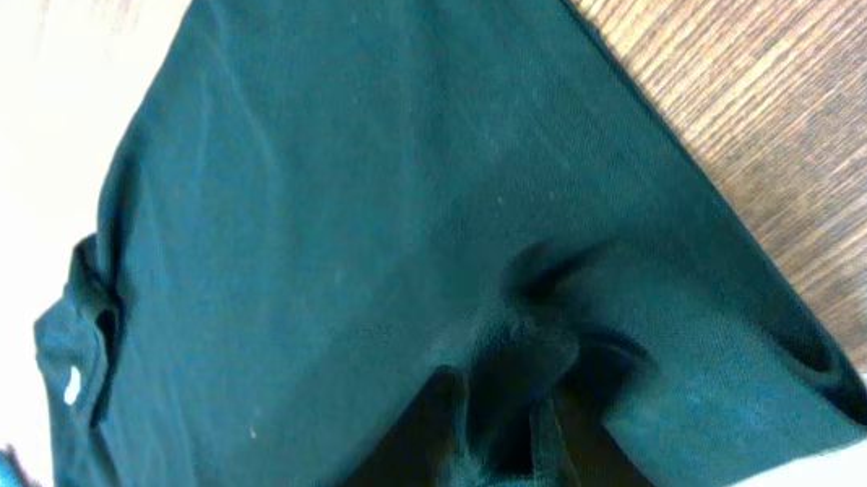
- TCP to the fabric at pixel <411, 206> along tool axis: 13 cm
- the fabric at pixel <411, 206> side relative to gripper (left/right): left
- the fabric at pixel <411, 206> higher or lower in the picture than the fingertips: higher
